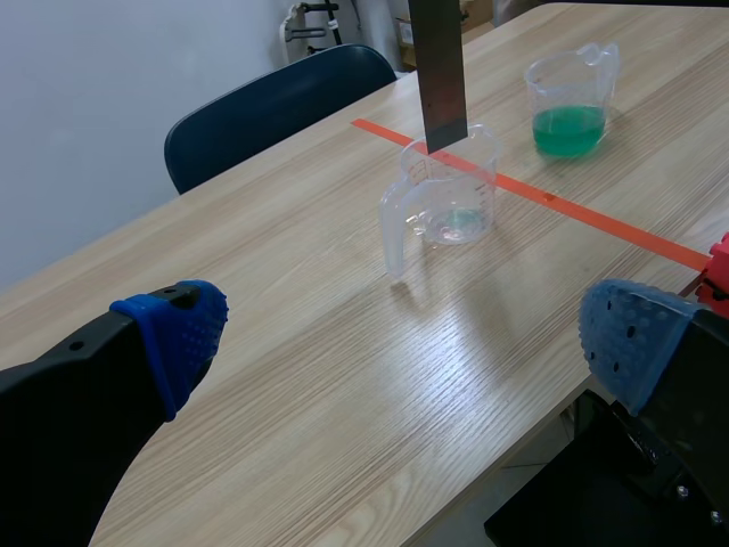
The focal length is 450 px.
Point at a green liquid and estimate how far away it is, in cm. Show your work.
Position in the image: (567, 131)
Edge pixels: (533, 131), (603, 131)
Size in pixels = 603 - 533 = 70 px
Actual size ≈ 7.3 cm
Distance from the camera = focal length · actual size / size in pixels = 450 · 7.3 / 70 = 46.9 cm
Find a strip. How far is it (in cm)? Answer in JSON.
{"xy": [619, 228], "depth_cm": 40.5}
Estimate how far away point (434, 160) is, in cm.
45.3
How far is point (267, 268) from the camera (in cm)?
49.6
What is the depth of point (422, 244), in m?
0.46
